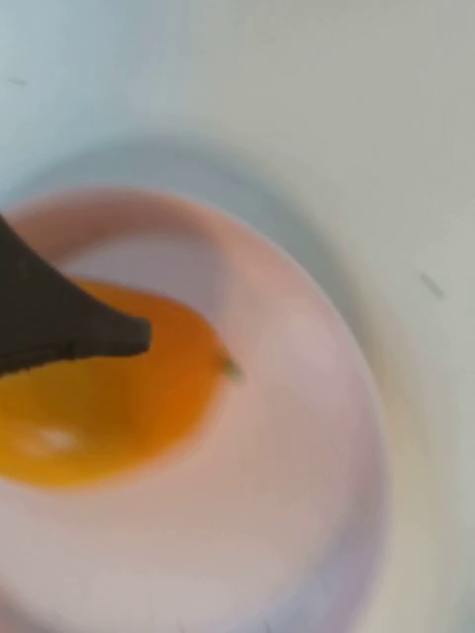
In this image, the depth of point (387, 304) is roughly 20.1 cm.
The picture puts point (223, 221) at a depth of 20.9 cm.
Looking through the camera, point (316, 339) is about 19.9 cm away.
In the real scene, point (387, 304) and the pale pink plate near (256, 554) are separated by 9.5 cm, point to point.
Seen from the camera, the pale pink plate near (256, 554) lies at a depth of 20.3 cm.
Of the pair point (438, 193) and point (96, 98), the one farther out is point (96, 98).
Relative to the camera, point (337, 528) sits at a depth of 19.5 cm.
